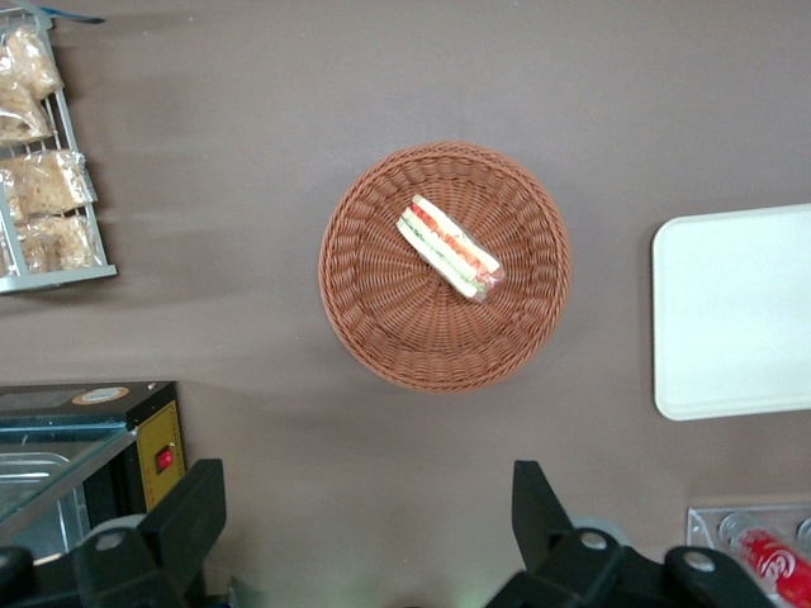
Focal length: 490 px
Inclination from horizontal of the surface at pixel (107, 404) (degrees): 90
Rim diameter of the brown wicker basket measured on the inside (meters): 0.275
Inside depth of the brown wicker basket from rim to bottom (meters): 0.048
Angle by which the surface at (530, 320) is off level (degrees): 55
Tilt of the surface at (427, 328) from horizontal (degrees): 3
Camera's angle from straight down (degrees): 9
